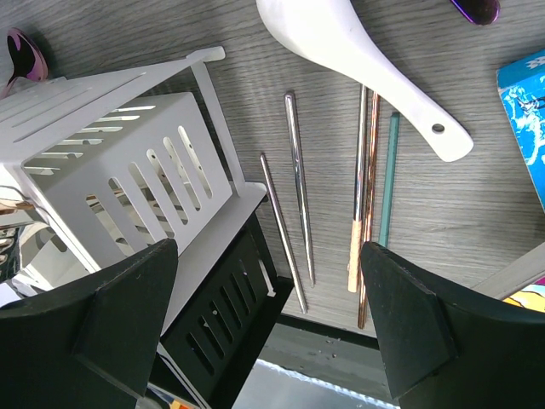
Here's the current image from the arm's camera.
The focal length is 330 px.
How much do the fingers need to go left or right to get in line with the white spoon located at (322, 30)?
Right by 0.024 m.
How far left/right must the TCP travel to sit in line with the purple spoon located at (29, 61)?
Left by 0.201 m.
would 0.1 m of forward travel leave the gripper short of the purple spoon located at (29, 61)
Yes.
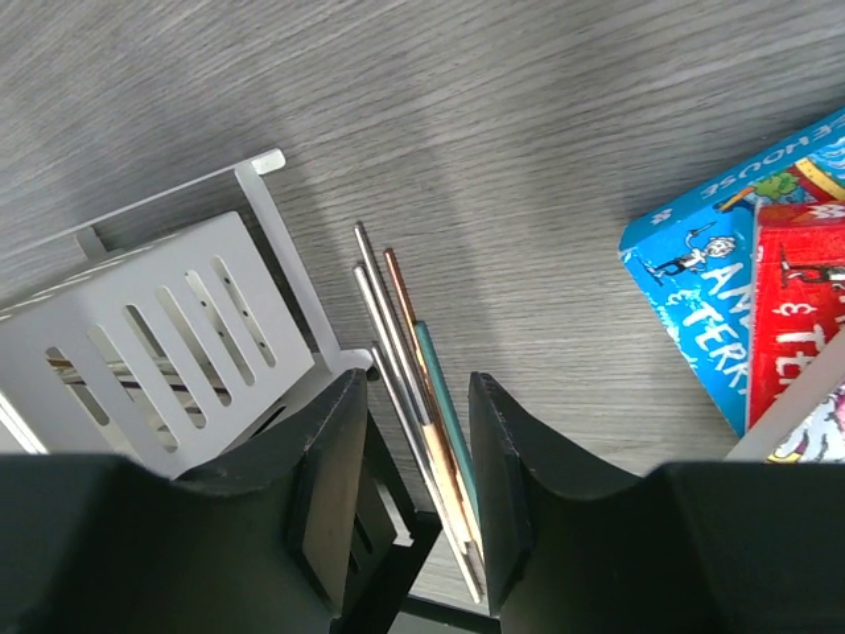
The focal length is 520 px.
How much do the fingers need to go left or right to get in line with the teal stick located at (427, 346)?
Right by 0.004 m.
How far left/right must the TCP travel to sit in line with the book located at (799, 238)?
Right by 0.085 m.
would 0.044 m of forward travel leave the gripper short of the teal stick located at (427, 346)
Yes.
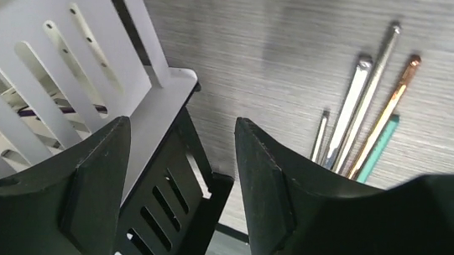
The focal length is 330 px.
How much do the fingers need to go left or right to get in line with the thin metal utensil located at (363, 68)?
Right by 0.078 m.
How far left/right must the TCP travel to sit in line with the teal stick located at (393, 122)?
Right by 0.100 m.
